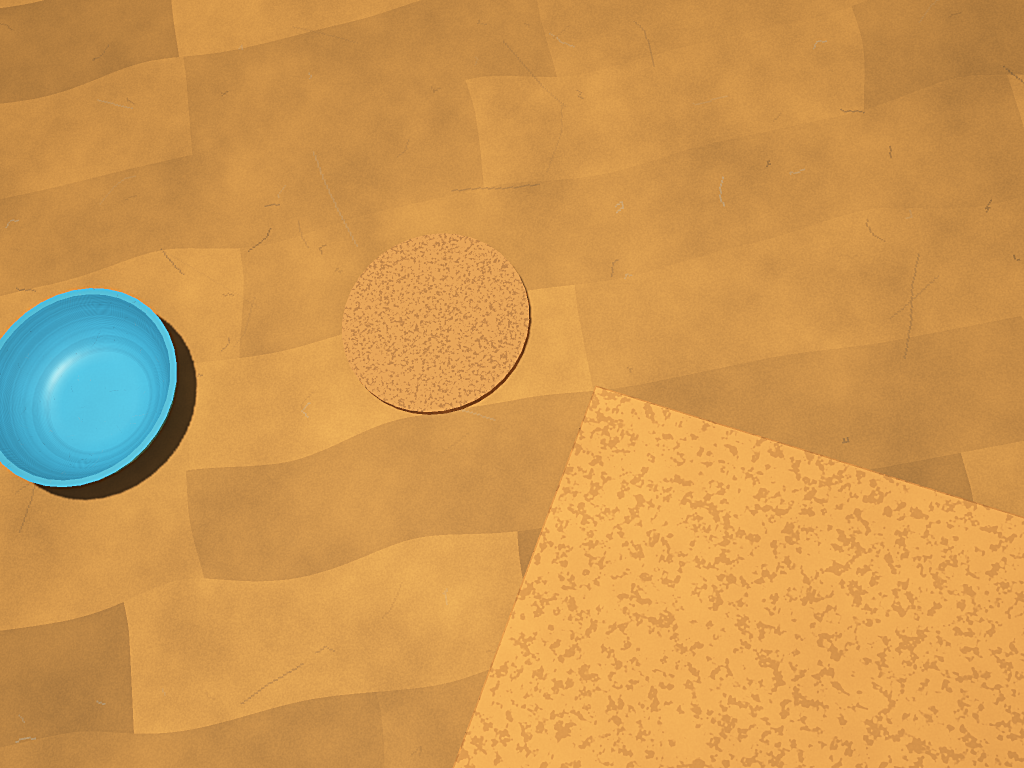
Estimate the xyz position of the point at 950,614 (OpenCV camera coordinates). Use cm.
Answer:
(16.2, 8.5, 50.2)

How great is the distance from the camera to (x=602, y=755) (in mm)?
506

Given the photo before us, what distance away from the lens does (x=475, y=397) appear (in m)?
0.591

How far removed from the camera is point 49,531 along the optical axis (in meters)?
0.608

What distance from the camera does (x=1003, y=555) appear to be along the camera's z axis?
506mm

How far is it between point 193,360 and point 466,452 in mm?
138

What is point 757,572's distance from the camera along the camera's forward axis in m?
0.519

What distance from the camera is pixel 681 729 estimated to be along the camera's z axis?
0.505 m

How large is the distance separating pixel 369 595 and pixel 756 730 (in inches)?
6.75

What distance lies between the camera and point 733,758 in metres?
0.498

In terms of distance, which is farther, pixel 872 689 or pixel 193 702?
pixel 193 702

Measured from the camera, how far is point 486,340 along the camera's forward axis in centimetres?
59.9

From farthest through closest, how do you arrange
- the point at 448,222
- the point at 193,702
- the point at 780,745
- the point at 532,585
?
the point at 448,222, the point at 193,702, the point at 532,585, the point at 780,745

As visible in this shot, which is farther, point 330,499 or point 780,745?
point 330,499

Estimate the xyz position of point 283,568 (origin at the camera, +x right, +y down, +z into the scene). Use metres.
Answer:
(-0.098, 0.079, 0.584)

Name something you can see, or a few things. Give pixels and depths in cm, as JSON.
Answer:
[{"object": "bowl", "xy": [83, 387], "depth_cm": 62.4}]

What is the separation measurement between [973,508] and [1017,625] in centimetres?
4.6

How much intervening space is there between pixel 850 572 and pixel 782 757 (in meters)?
0.073
